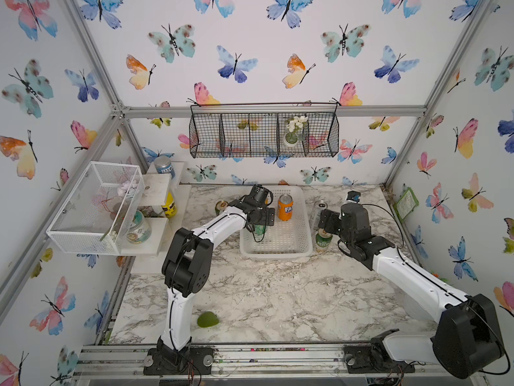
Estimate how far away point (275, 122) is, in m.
0.955
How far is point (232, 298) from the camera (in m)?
0.877
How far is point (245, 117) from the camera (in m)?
0.954
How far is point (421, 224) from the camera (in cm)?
104.5
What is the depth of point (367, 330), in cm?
81.1
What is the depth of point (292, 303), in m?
0.867
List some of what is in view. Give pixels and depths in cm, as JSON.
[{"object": "green framed card", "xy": [408, 201], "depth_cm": 110.3}, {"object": "green lime fruit", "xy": [210, 317], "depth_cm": 82.1}, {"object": "white stepped shelf unit", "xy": [175, 184], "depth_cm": 102.1}, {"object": "white flower vase", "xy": [296, 126], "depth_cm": 90.9}]
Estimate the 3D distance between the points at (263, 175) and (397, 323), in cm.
80.4
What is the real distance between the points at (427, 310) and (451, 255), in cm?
52.0
